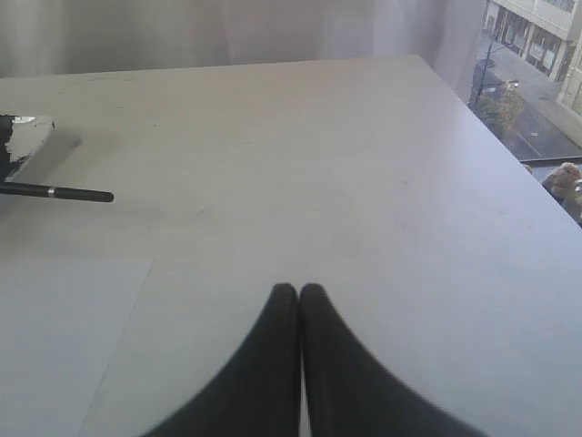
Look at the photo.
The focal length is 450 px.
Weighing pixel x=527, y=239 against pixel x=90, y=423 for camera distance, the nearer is pixel x=90, y=423.
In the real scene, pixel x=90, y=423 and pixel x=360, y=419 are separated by 0.24 meters, point to point.
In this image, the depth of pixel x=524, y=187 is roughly 0.43 meters.
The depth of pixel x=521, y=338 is 0.29 meters.
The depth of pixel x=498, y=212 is 0.40 meters.
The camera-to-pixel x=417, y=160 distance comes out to 0.47 meters.
